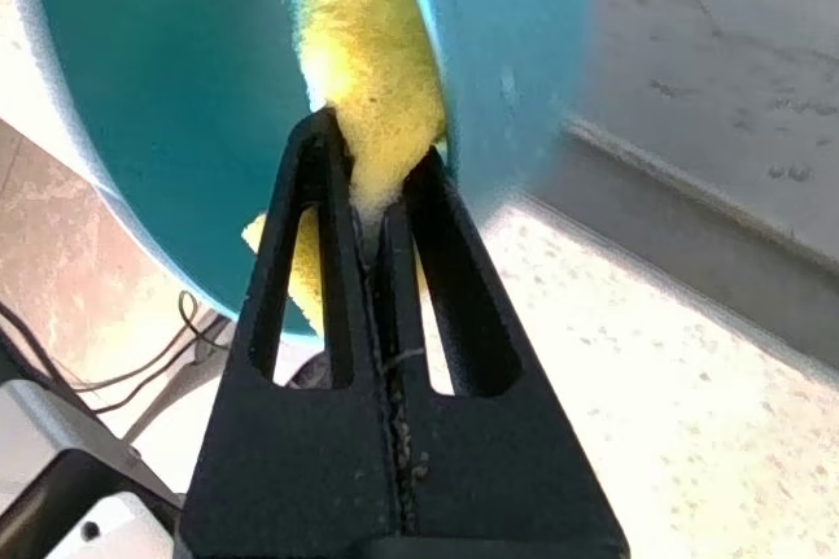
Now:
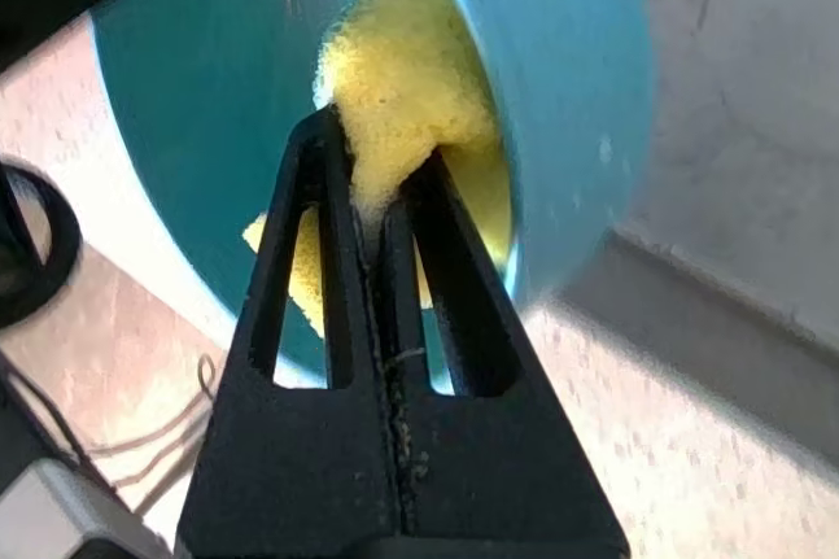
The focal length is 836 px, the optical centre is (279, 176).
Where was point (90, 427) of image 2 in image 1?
[74, 364]
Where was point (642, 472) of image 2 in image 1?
[609, 362]
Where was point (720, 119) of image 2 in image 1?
[694, 23]
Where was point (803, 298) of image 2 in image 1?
[774, 201]
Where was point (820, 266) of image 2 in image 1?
[791, 168]
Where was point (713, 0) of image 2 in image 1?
out of view
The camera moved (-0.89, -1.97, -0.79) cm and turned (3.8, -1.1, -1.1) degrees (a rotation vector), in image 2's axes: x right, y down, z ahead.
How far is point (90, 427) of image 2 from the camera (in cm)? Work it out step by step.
In image 1: (74, 364)
Lens distortion: small
Without the rotation = (74, 364) rotated by (-3.8, 1.1, 1.1) degrees = (83, 418)
Shift in y = 418 - 427 = -9 px, too small to triangulate
Estimated depth: about 158.2 cm
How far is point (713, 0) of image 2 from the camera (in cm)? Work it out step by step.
In image 1: out of view, so can't triangulate
Estimated depth: about 51.2 cm
